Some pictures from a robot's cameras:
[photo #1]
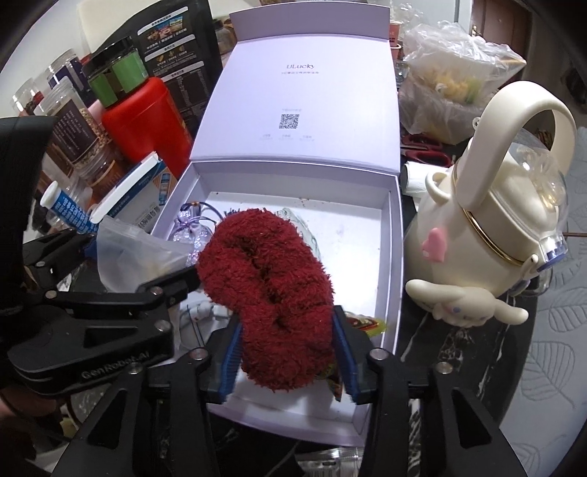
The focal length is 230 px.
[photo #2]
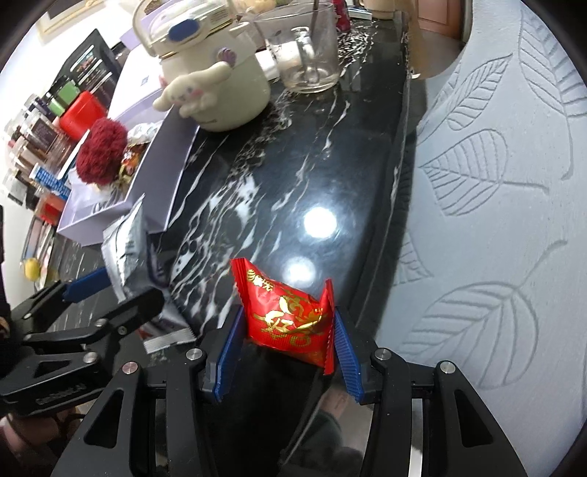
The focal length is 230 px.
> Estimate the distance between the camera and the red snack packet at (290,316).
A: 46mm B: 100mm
B: 100mm
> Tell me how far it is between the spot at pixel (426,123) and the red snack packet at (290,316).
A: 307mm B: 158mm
A: 307mm
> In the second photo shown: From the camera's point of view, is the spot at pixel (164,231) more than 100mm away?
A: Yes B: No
A: Yes
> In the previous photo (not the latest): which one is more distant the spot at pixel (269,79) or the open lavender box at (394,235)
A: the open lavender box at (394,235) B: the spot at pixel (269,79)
B: the spot at pixel (269,79)
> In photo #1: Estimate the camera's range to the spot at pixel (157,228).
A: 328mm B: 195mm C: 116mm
B: 195mm
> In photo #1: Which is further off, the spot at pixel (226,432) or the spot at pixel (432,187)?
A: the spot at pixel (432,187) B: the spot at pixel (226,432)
B: the spot at pixel (226,432)
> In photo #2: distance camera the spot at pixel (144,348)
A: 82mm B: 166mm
B: 166mm
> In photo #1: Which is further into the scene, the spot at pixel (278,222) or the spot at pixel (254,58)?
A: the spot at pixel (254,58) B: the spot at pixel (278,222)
A: the spot at pixel (254,58)
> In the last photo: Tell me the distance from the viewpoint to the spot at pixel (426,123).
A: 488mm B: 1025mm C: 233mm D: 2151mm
C: 233mm
